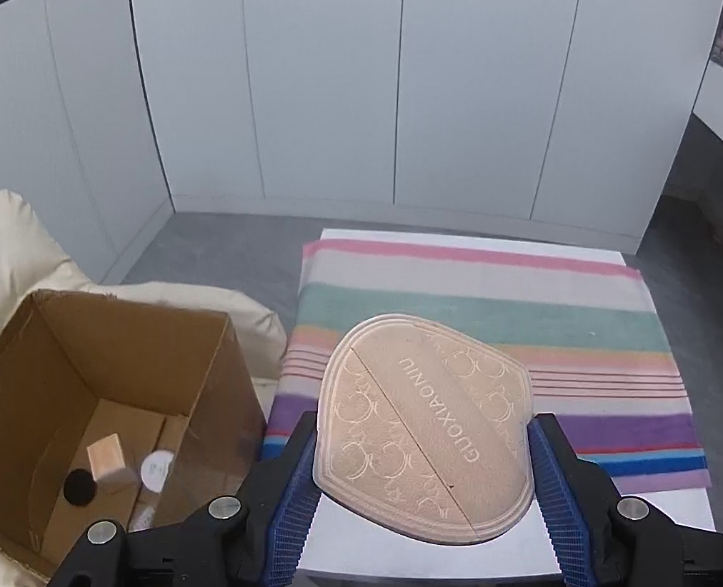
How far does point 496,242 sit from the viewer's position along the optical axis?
2.385ft

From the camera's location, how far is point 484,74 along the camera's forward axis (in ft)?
3.611

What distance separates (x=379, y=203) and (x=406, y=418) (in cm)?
141.8

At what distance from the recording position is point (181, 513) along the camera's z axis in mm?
291

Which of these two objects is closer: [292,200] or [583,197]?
[583,197]

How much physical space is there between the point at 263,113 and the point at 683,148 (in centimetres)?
182.0

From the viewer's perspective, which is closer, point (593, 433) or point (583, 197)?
point (593, 433)

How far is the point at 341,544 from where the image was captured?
39.5cm

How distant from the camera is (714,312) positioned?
46.34 inches

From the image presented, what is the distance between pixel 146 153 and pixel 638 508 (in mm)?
1689

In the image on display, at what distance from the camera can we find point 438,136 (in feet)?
4.162

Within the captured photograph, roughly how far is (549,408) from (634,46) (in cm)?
107.4

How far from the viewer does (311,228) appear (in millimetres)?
1529

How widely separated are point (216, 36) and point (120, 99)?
38.0 centimetres

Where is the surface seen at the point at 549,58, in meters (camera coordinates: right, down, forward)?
(0.499, -0.667, 1.019)

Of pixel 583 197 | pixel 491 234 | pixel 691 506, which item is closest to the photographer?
pixel 691 506

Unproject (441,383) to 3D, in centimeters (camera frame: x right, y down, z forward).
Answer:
(2.1, 2.4, 11.3)

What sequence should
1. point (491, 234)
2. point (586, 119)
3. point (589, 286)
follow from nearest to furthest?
point (589, 286), point (586, 119), point (491, 234)

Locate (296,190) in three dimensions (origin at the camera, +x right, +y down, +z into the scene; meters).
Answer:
(-0.232, -0.361, 1.508)

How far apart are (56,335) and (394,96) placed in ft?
3.554

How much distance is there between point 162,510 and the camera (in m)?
0.264

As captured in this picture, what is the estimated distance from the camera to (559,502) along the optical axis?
0.079 metres

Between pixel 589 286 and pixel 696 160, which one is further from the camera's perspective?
pixel 696 160
